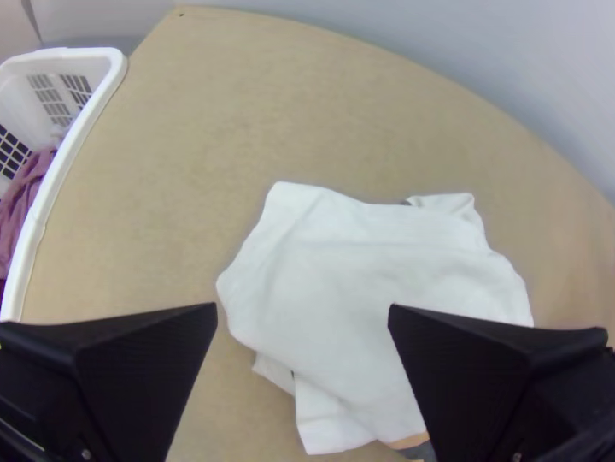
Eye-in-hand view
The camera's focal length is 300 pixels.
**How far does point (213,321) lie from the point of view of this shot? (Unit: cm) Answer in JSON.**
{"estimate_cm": 10.4}

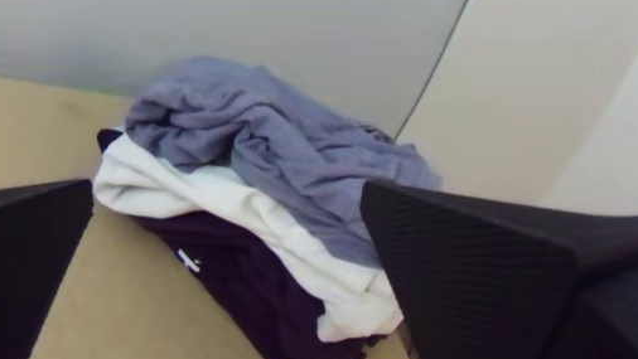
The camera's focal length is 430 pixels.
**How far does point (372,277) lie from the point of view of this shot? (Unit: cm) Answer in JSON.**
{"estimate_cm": 28.8}

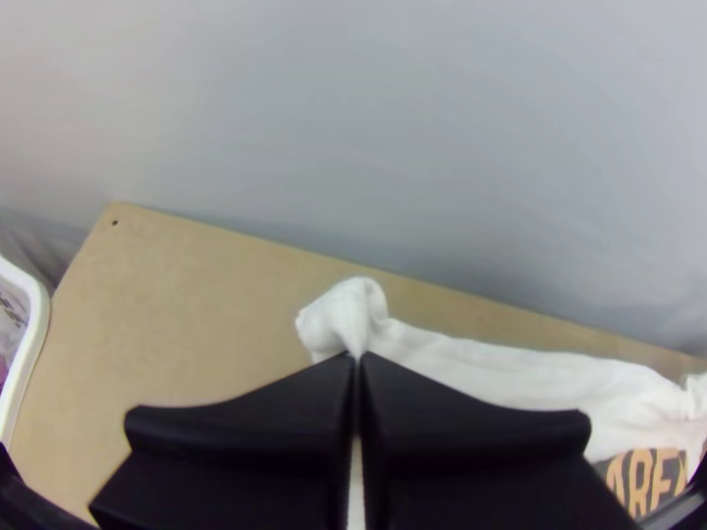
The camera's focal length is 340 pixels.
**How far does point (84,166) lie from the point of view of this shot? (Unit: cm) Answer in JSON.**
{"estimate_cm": 26.3}

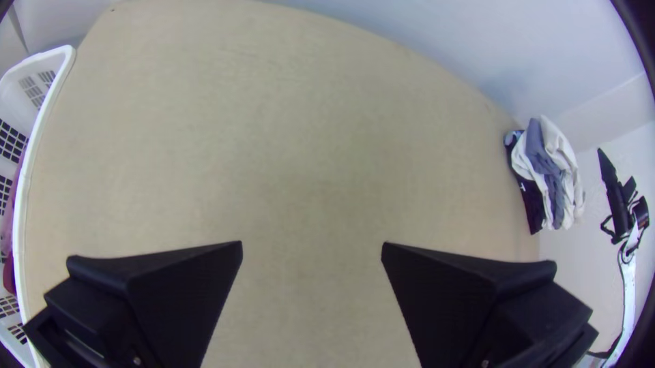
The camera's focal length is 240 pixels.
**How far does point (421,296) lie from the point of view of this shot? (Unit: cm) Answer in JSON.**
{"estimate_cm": 7.3}

